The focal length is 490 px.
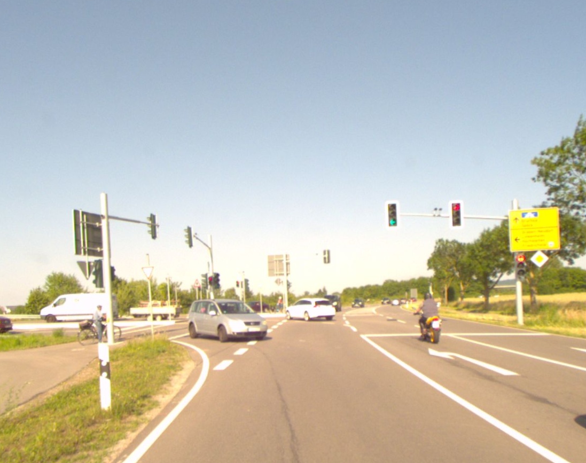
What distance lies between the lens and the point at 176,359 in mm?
13543

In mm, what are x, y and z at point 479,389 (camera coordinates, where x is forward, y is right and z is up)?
(8181, 3228, -2741)

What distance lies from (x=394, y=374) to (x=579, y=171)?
94.8 ft

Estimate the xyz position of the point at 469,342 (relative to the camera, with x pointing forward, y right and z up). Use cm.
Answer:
(1648, 608, -385)

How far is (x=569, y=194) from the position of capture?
98.6ft

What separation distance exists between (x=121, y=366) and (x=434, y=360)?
8618 millimetres

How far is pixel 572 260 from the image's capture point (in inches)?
1711

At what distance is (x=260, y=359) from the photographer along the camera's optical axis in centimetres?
1291

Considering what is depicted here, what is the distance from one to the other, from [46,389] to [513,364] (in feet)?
35.1

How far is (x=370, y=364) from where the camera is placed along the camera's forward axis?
11558 mm

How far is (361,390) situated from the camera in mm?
8357

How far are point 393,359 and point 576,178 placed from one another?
76.3 ft

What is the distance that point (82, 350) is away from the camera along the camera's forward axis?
18.4m

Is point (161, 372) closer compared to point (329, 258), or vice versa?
point (161, 372)

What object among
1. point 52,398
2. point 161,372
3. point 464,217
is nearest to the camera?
point 52,398

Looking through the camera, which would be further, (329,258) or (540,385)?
(329,258)

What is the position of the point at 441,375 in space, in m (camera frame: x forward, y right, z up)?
(9.78, 3.07, -2.98)

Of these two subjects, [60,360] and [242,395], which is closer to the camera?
[242,395]

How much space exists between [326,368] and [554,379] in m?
4.73

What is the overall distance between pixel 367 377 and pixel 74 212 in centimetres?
1386

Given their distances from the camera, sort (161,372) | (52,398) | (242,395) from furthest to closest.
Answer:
(161,372), (52,398), (242,395)

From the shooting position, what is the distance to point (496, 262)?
2047 inches

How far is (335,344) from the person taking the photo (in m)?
16.7
